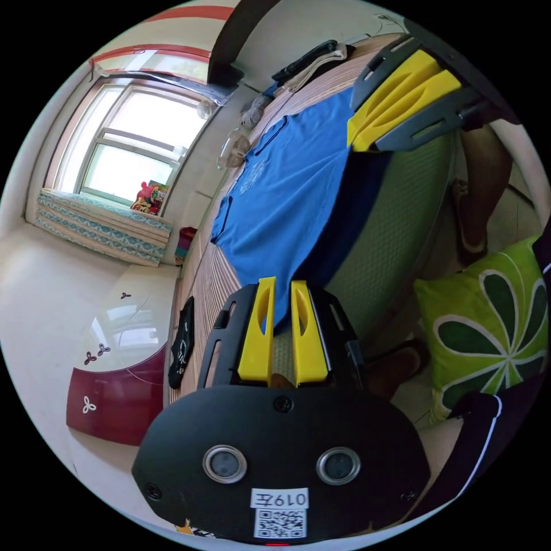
The distance between the camera and point (x=164, y=208) comes out to 2010 millimeters.
The depth of point (x=148, y=263) is 2109 millimeters.
The camera is separated from point (x=193, y=293) by 1065 millimeters.
The distance between the lens and point (x=295, y=225) is 297 millimeters.
Point (x=303, y=201) sits deeper in the scene than point (x=351, y=294), by 47 millimeters.
distance from point (x=162, y=377) to point (x=303, y=201) is roughly 1475 millimeters
Point (x=162, y=377) sits 932 millimeters from the camera.
